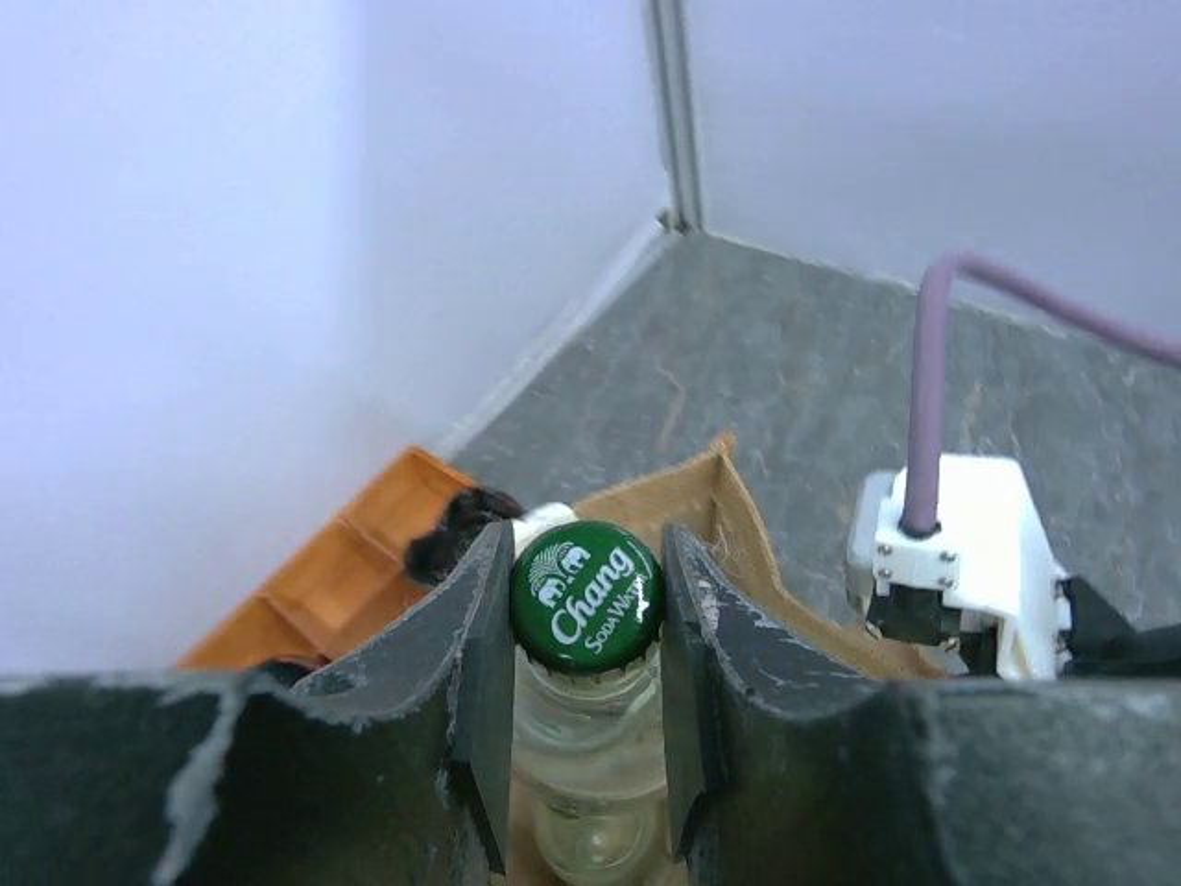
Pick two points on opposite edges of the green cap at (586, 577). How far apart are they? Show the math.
Actual size ~ 2.6 cm
Opposite edges: (586, 521), (586, 674)
Size in the image = 674 - 521 = 153 px
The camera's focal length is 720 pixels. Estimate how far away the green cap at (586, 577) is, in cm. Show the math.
Depth = focal length * actual size / size in the image = 720 * 2.6 / 153 = 12.2 cm
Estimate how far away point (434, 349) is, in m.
0.64
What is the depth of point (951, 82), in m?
0.60
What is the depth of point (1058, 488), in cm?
55.0
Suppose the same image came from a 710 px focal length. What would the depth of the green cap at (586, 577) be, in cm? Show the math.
Depth = focal length * actual size / size in the image = 710 * 2.6 / 153 = 12.1 cm
